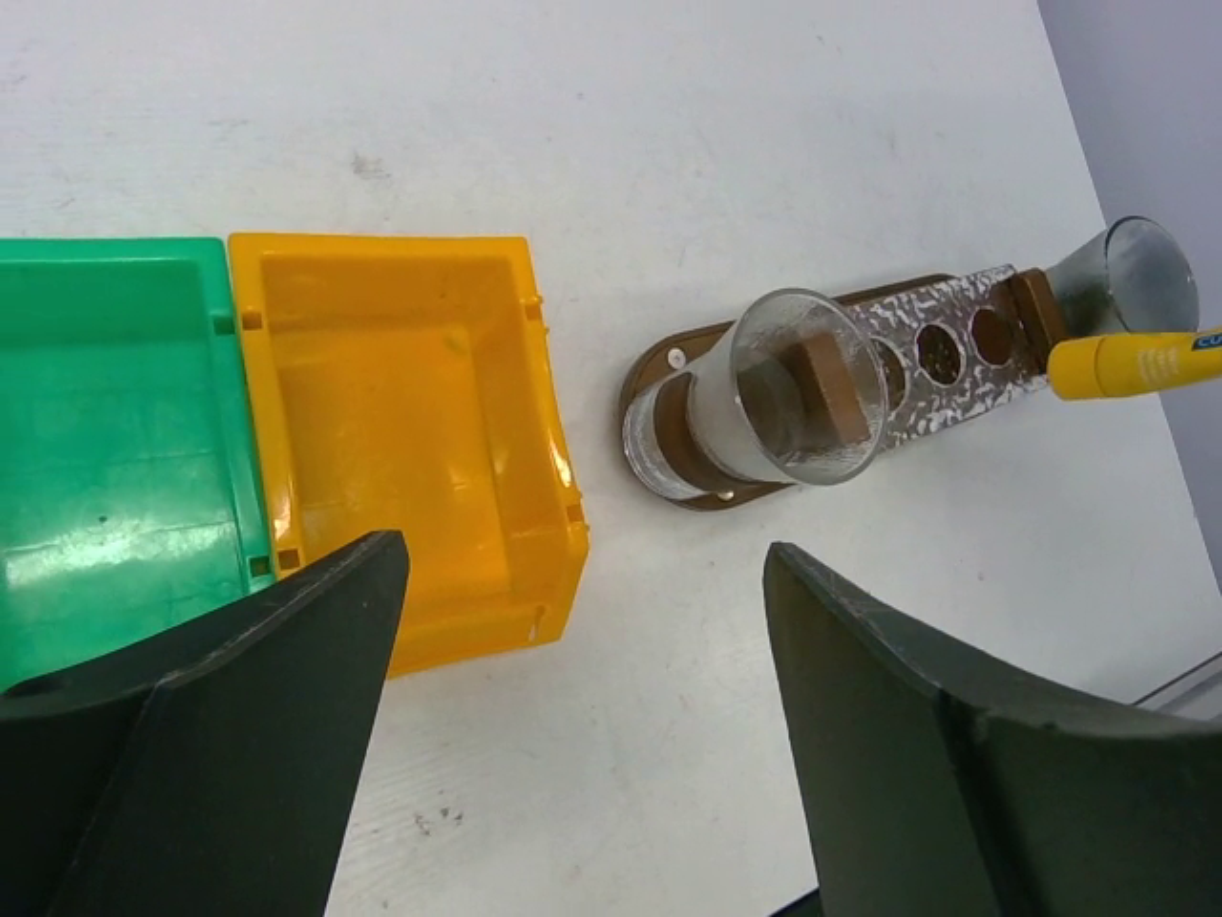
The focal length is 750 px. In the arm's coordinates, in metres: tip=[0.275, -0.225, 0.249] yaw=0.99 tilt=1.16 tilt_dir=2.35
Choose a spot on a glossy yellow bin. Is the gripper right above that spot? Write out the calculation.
Glossy yellow bin: at (396, 352)
Spot straight below the gripper: (391, 601)
Offset right in the picture ≈ -0.008 m
Offset up in the picture ≈ 0.122 m
Picture right, in the arm's axes = (cos(yaw), sin(yaw)) = (cos(0.99), sin(0.99)) = (0.549, 0.836)
Picture up, in the arm's axes = (-sin(yaw), cos(yaw)) = (-0.836, 0.549)
Move = offset right · picture right + offset up · picture up = -0.008 · (0.549, 0.836) + 0.122 · (-0.836, 0.549) = (-0.106, 0.060) m
Target = tip + move = (0.275, -0.225) + (-0.106, 0.060) = (0.169, -0.165) m
Length of the move = √((-0.106)² + 0.060²) = 0.122 m
Lined up (within 0.02 m)? 0.122 ≥ 0.02, so no
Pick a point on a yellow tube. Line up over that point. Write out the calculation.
Yellow tube: at (1114, 363)
Spot straight below the gripper: (391, 601)
Offset right in the picture ≈ 0.270 m
Offset up in the picture ≈ 0.103 m
Picture right, in the arm's axes = (cos(yaw), sin(yaw)) = (cos(0.99), sin(0.99)) = (0.549, 0.836)
Picture up, in the arm's axes = (-sin(yaw), cos(yaw)) = (-0.836, 0.549)
Move = offset right · picture right + offset up · picture up = 0.270 · (0.549, 0.836) + 0.103 · (-0.836, 0.549) = (0.062, 0.282) m
Target = tip + move = (0.275, -0.225) + (0.062, 0.282) = (0.337, 0.057) m
Length of the move = √(0.062² + 0.282²) = 0.289 m
Lined up already (within 0.02 m)? 0.289 ≥ 0.02, so no
